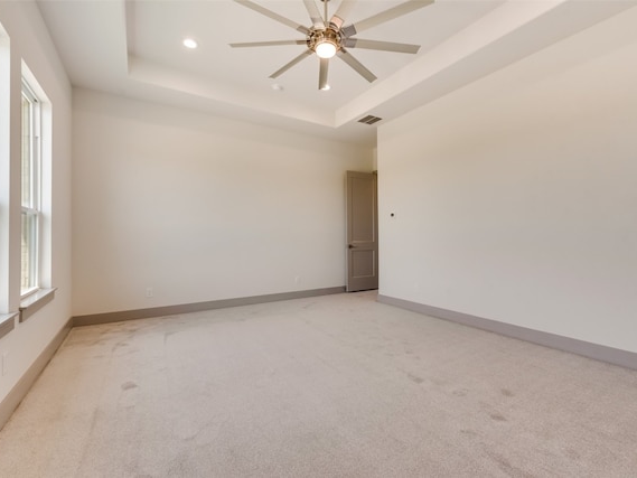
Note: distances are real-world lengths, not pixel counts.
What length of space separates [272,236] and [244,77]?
2442 millimetres

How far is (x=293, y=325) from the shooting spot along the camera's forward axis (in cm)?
373

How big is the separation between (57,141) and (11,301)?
1.93 m

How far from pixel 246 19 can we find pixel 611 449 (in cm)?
420

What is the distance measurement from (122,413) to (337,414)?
1.34m

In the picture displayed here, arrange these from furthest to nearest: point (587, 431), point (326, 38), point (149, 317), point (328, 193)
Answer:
point (328, 193), point (149, 317), point (326, 38), point (587, 431)

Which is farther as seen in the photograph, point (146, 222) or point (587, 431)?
point (146, 222)

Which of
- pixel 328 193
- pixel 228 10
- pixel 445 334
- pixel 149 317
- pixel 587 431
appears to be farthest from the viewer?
pixel 328 193

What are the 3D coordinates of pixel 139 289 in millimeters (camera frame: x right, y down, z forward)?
(-2457, 693, 4092)

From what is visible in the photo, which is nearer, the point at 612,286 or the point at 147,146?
the point at 612,286

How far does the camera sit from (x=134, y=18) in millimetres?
2934

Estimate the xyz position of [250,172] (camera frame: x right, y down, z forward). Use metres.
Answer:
(-1.14, -1.10, 4.94)

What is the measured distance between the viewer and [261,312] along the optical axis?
14.3 feet

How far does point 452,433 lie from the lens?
5.34 ft

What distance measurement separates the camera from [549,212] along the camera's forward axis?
2987 mm

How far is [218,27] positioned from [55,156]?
2091 millimetres

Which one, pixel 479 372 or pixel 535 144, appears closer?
pixel 479 372

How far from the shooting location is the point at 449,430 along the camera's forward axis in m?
1.66

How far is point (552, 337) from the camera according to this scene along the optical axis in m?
2.92

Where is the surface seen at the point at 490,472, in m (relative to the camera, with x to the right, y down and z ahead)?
(0.80, 1.09, 1.35)

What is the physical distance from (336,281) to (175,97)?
4037mm

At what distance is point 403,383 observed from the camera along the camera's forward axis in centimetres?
220

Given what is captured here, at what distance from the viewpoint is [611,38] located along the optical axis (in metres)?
2.55
